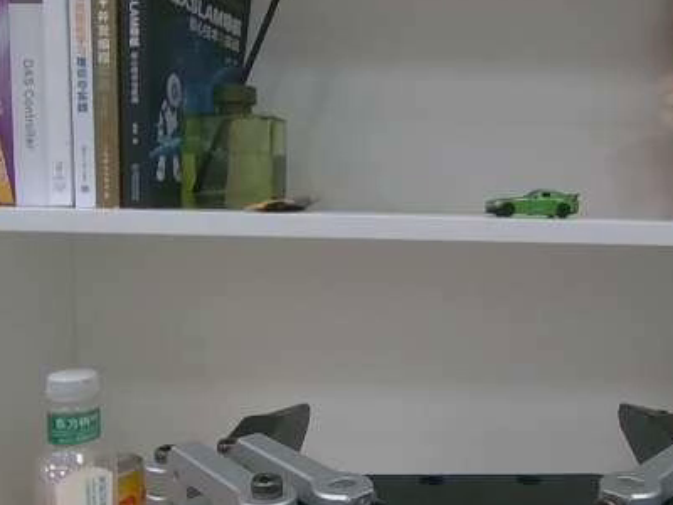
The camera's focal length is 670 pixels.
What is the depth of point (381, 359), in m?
0.77
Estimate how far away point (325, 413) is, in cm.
77.5
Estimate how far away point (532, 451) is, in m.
0.79
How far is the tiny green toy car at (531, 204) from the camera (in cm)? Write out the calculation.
Real size ~ 8.3 cm
Opposite edges: (485, 204), (579, 204)
Size in pixels = 579 - 485 = 94 px
Distance = focal length * real size / size in pixels = 670 * 8.3 / 94 = 59.2 cm
